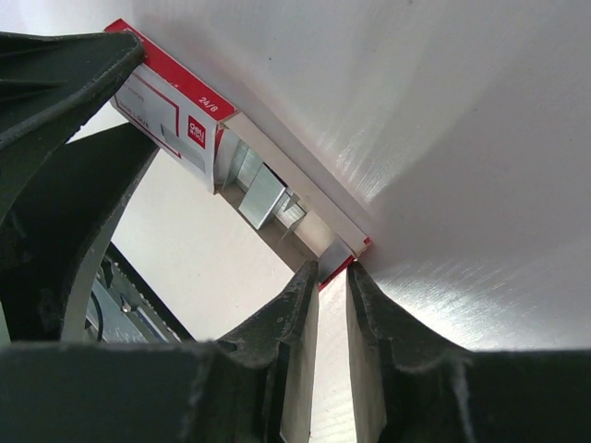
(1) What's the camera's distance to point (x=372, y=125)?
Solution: 11.1 centimetres
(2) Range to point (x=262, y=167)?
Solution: 14.5 centimetres
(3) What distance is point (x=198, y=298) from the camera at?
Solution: 30.3 centimetres
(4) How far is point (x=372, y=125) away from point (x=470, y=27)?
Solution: 3.7 centimetres
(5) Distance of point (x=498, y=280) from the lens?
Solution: 10.6 centimetres
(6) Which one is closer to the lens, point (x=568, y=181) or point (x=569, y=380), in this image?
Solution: Point (x=569, y=380)
